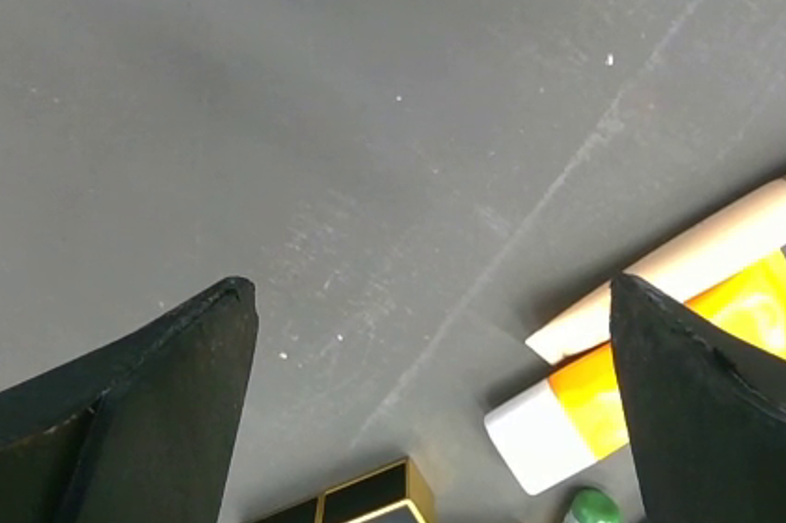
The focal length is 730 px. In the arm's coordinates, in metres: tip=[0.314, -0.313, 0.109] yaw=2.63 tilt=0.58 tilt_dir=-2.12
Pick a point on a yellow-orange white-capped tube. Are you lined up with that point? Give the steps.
Yellow-orange white-capped tube: at (567, 423)
Going straight down, the gripper lands at: (426, 178)
Error right in the picture ≈ 0.046 m
Error up in the picture ≈ -0.084 m
Picture right, in the arm's axes = (cos(yaw), sin(yaw)) = (cos(2.63), sin(2.63)) = (-0.872, 0.490)
Picture up, in the arm's axes = (-sin(yaw), cos(yaw)) = (-0.490, -0.872)
Move = error right · picture right + error up · picture up = 0.046 · (-0.872, 0.490) + (-0.084) · (-0.490, -0.872) = (0.001, 0.096) m
Goal = tip + move = (0.314, -0.313) + (0.001, 0.096) = (0.315, -0.217) m
Length of the move = √(0.001² + 0.096²) = 0.096 m
Lined up (within 0.02 m)? 0.096 ≥ 0.02, so no
